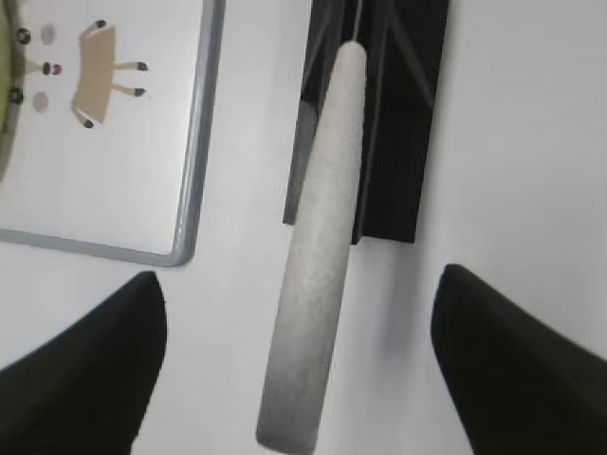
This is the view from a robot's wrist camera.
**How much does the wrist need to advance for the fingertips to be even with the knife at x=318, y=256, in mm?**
16 mm

